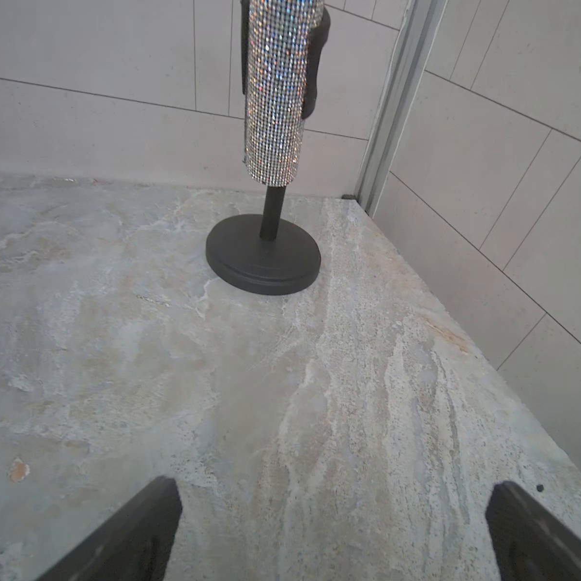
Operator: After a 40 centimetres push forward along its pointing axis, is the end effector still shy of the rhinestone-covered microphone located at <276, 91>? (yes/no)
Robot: no
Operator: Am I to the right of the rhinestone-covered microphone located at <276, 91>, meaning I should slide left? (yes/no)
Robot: yes
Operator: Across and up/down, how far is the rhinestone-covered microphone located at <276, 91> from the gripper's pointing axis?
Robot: left 4.0 centimetres, up 10.8 centimetres
